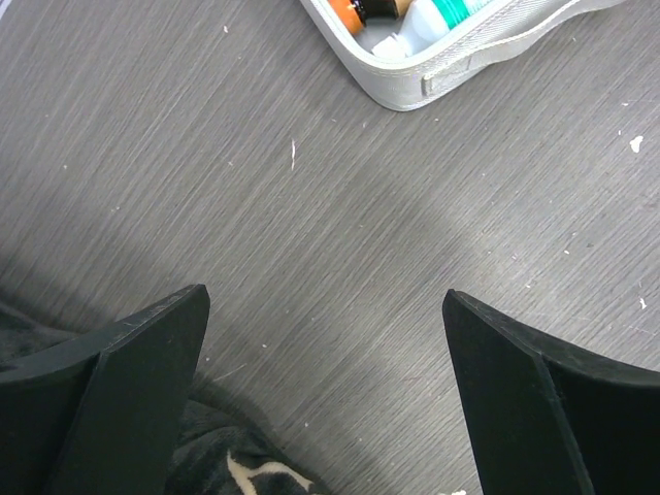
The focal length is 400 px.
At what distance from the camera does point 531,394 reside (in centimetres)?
8.5

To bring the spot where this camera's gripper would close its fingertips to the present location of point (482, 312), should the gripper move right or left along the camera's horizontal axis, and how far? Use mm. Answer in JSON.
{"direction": "right", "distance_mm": 46}

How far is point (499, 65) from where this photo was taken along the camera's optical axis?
285mm

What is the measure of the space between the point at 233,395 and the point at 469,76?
31.3 cm

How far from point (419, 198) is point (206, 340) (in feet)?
0.71

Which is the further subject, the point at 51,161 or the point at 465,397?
the point at 51,161

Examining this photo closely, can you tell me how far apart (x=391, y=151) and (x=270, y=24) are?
146mm

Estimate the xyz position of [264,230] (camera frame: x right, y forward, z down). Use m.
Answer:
(-0.054, 0.335, -0.016)

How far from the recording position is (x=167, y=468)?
11.4 cm

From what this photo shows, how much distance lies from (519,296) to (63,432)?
0.28m

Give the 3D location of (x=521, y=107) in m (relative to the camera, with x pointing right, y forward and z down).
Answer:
(0.135, 0.283, -0.100)

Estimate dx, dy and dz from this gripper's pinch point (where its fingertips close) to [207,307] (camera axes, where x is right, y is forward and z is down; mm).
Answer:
(-43, 1, 5)

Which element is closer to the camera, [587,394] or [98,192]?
[587,394]

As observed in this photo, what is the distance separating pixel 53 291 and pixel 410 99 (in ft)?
1.24

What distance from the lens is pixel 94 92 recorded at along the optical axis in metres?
0.37

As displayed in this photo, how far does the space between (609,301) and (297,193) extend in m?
0.24

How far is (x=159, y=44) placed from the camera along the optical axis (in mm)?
353

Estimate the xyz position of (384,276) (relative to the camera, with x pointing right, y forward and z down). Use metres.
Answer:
(0.041, 0.311, 0.021)

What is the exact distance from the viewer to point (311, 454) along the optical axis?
331mm

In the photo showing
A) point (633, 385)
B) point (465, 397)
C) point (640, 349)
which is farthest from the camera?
point (640, 349)

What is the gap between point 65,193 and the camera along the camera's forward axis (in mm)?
385

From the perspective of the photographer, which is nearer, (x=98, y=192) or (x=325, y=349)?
(x=325, y=349)

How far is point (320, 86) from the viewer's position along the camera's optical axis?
1.045ft

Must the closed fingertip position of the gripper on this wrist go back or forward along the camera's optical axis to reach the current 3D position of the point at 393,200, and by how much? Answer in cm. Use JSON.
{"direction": "forward", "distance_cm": 15.8}

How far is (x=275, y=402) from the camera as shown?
338 millimetres

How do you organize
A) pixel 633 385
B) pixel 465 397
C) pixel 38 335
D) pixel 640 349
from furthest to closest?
pixel 38 335
pixel 640 349
pixel 465 397
pixel 633 385

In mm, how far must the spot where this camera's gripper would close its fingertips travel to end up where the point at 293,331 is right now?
191
